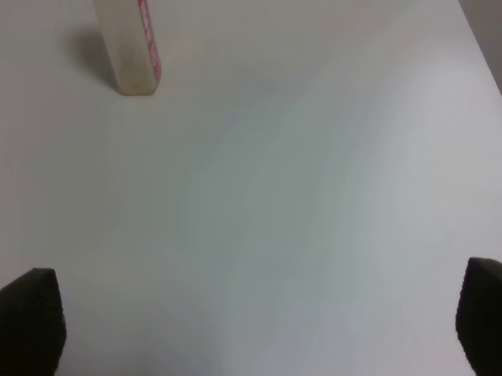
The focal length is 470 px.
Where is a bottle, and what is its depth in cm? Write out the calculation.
Location: (124, 19)
Opposite edges: (107, 51), (155, 39)
Size in the image = √((155 - 107)² + (51 - 39)²) = 49 px
Real size ≈ 4.8 cm
Distance from the camera = focal length × real size / size in the image = 470 × 4.8 / 49 = 46.0 cm
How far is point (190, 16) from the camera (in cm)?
58.8
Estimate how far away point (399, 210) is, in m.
0.40
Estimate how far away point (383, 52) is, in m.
0.54
